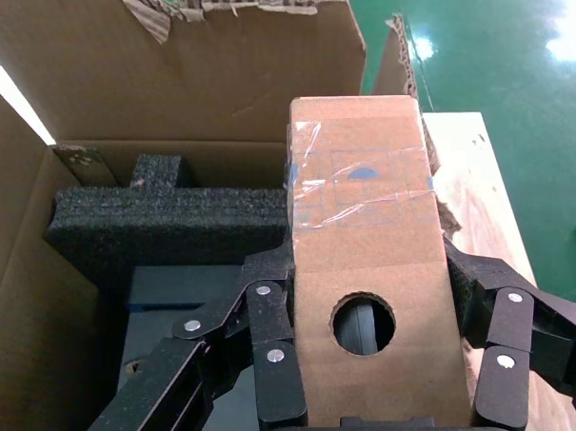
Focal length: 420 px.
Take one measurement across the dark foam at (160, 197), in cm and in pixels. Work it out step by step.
Physical span ≈ 10.7 cm
Endpoints: (151, 155), (176, 264)
Span in pixels = sqrt((176 - 151)^2 + (264 - 155)^2) = 112 px
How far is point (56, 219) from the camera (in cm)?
35.0
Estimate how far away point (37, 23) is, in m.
0.29
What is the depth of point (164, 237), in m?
0.37
